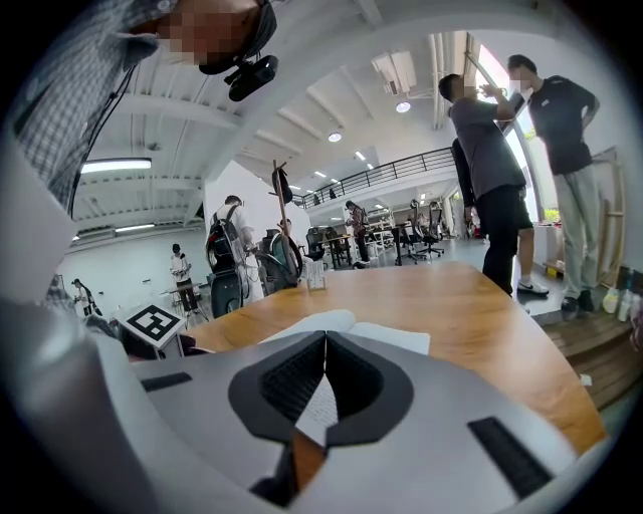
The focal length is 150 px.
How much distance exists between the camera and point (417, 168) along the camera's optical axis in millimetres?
4342

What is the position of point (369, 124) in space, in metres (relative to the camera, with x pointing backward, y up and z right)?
(-4.370, 4.841, 1.631)

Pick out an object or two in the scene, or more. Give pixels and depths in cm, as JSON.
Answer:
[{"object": "book", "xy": [386, 334], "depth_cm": 28.3}, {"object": "worktop", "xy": [461, 301], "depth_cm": 32.9}]

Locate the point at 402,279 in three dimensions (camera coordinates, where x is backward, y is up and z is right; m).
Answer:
(-0.636, -0.098, 0.350)

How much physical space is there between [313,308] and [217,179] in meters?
3.296

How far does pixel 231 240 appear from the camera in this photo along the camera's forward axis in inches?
41.56

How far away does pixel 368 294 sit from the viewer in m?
0.559

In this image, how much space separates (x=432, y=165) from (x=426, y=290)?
5.878 m

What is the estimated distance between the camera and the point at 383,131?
14.163 ft

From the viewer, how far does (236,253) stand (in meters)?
1.083

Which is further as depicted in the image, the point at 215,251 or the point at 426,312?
the point at 215,251

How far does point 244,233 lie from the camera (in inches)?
44.05

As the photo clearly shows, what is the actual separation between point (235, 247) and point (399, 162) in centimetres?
588.5

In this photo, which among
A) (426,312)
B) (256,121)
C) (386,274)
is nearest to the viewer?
(426,312)

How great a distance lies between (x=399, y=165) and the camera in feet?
15.169

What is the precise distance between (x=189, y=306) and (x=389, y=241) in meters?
6.485

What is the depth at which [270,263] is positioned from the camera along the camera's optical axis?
981 mm

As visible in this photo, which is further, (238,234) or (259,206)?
(259,206)
